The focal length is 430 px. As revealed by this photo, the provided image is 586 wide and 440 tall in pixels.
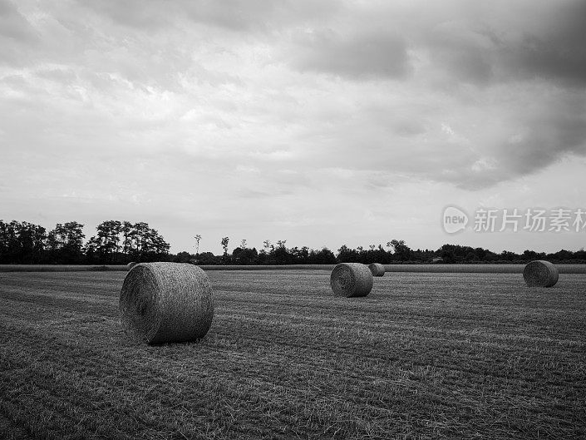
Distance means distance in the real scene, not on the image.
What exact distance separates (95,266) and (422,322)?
65744 millimetres

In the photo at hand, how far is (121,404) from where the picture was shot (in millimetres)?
5415

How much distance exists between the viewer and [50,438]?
14.8ft

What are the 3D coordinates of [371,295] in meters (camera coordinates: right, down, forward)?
(3.72, 3.57, 20.20)

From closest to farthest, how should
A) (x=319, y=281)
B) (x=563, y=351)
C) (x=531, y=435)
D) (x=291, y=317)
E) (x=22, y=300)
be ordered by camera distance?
(x=531, y=435) → (x=563, y=351) → (x=291, y=317) → (x=22, y=300) → (x=319, y=281)

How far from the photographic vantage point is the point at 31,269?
198ft

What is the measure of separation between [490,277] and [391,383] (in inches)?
1336

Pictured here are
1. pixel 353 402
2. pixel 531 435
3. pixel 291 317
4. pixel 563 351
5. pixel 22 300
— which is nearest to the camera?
pixel 531 435

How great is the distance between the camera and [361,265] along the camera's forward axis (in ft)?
68.6

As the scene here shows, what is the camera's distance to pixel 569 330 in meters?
10.4

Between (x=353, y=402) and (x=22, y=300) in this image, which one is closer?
(x=353, y=402)

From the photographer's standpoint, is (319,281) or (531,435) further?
(319,281)

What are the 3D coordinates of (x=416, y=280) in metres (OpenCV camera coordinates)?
(9.02, 4.44, 31.22)

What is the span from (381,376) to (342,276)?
13552mm

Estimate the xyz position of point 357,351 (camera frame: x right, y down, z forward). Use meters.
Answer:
(1.24, 2.52, 8.22)

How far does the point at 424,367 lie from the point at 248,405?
327 centimetres

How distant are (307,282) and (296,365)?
896 inches

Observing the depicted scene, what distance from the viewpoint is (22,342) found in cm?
898

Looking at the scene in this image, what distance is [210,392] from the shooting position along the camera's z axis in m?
5.86

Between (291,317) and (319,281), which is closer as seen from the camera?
(291,317)

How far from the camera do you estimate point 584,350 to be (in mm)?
8267

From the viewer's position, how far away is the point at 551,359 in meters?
7.62

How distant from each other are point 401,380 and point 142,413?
3.64 meters
